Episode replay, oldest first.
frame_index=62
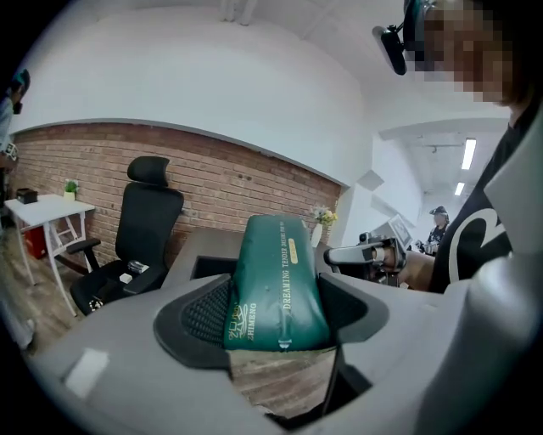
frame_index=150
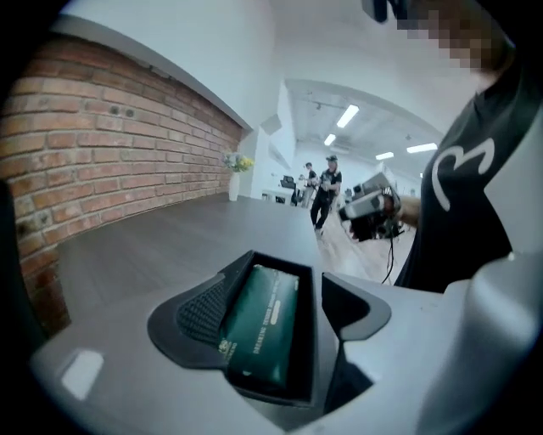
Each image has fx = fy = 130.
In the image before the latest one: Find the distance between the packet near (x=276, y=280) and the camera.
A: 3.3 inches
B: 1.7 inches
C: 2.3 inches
A: 3.3 inches
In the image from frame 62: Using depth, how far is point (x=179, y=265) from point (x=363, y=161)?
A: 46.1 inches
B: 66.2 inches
B: 66.2 inches
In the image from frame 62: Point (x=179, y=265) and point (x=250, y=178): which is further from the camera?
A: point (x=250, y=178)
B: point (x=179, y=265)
A: point (x=250, y=178)
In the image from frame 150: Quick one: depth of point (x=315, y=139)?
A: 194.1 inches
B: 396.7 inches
A: 194.1 inches
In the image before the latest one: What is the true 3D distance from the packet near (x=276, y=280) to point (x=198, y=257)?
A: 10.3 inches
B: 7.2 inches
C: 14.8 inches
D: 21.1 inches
C: 14.8 inches
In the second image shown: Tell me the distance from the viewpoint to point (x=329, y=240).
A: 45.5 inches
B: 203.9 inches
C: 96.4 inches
C: 96.4 inches
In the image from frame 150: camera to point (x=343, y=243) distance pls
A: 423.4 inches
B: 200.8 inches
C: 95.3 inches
C: 95.3 inches
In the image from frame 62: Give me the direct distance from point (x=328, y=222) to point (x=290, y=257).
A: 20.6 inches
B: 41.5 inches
B: 41.5 inches
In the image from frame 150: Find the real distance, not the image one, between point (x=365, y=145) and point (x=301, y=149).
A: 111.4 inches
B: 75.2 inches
A: 111.4 inches
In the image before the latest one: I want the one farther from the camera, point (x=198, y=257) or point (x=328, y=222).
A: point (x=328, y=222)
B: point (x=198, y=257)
A: point (x=328, y=222)
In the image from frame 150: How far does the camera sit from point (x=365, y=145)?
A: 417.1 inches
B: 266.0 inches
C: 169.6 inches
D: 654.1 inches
C: 169.6 inches
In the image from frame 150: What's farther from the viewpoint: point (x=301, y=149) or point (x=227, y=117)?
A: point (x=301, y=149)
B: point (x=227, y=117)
A: point (x=301, y=149)
